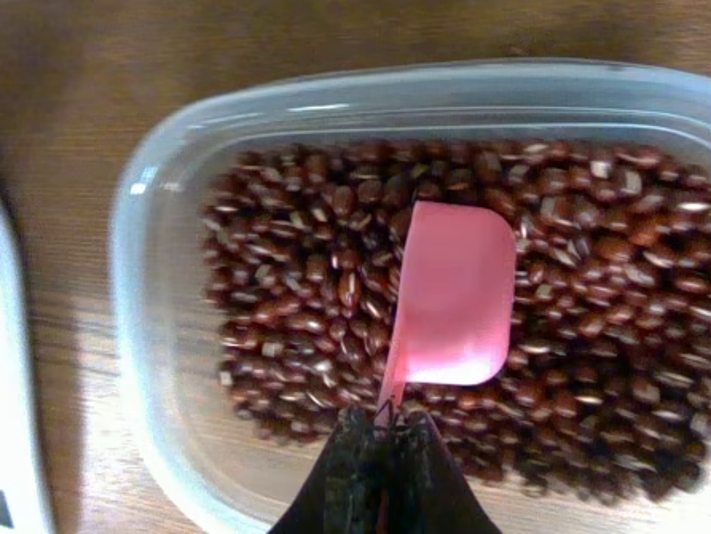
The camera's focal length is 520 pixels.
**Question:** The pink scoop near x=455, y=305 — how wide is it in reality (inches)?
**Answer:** Around 1.0 in, I'd say.

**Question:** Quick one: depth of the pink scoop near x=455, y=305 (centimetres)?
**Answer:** Estimated at 11.6 cm.

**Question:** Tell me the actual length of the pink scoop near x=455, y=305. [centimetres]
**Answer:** It's about 4.1 cm long.

